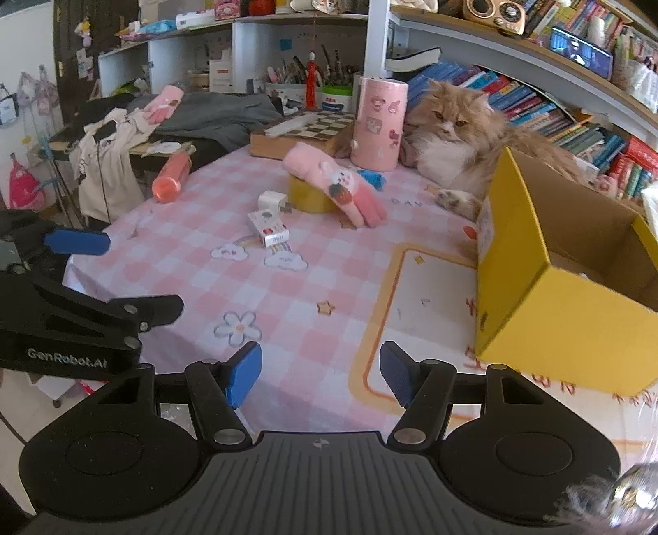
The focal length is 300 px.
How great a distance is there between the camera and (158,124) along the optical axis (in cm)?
61.4

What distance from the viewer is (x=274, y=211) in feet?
1.20

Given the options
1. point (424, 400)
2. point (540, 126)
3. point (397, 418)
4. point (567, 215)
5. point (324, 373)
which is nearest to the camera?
point (424, 400)

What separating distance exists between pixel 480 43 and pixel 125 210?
951mm

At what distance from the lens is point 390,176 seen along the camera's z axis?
500 millimetres

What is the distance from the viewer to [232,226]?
0.36 m

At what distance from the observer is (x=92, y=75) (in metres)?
1.17

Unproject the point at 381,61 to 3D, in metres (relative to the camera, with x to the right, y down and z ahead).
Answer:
(0.132, -0.445, 0.524)

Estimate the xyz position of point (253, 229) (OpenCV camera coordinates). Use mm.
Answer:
(-76, -51, 355)

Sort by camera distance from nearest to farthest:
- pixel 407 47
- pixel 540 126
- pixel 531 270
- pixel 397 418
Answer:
pixel 531 270, pixel 397 418, pixel 540 126, pixel 407 47

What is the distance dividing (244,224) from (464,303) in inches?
10.39

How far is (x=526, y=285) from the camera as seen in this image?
6.67 inches

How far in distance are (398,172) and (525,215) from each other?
0.35m

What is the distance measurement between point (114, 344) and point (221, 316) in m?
0.16

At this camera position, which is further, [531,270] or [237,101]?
[237,101]

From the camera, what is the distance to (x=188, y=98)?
669 mm

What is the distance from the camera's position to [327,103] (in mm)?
695

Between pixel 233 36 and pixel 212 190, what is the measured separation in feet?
1.92

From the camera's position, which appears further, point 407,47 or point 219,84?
point 219,84

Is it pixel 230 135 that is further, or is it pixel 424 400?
pixel 230 135

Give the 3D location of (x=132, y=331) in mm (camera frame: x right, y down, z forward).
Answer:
(-82, 26, 116)

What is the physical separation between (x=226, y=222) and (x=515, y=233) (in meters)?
0.32

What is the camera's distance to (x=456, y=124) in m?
0.45
